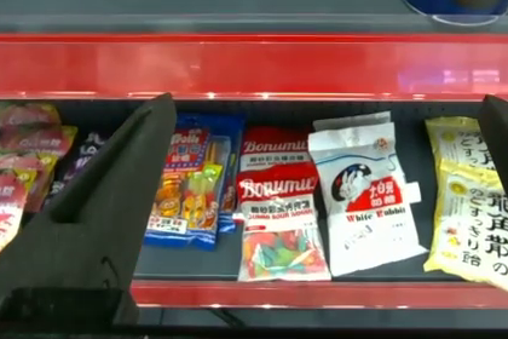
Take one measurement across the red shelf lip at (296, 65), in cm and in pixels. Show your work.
Real size ~ 3.9 cm
Edge pixels: (296, 34), (296, 99)
Size in pixels = 99 - 34 = 65 px
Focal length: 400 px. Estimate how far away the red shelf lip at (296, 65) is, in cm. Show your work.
Distance from the camera = focal length * real size / size in pixels = 400 * 3.9 / 65 = 24.0 cm
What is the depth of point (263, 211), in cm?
58.6
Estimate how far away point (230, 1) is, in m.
0.26
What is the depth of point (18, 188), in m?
0.62
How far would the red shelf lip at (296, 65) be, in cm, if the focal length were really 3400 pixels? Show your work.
Distance from the camera = focal length * real size / size in pixels = 3400 * 3.9 / 65 = 204.0 cm
